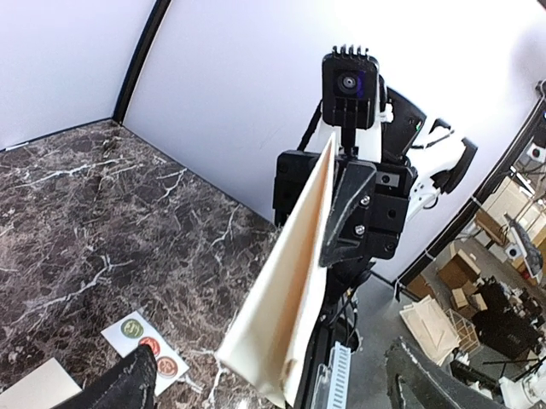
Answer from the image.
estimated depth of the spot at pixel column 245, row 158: 0.788 m
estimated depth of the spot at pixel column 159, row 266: 0.471 m
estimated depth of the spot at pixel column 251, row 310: 0.072 m
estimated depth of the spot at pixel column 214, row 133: 0.785 m
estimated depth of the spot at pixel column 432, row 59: 0.560 m
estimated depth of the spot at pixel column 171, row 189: 0.657 m
